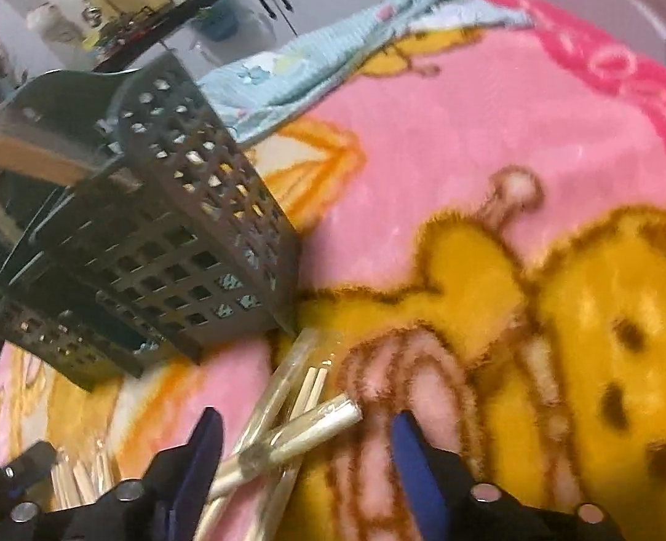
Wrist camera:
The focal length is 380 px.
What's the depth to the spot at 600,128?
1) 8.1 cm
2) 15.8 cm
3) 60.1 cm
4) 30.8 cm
2) 15.8 cm
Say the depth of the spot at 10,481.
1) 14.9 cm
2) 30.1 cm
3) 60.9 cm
1) 14.9 cm
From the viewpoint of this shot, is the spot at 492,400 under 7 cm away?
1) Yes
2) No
2) No
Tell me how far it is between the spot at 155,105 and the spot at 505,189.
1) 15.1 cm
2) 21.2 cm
1) 15.1 cm
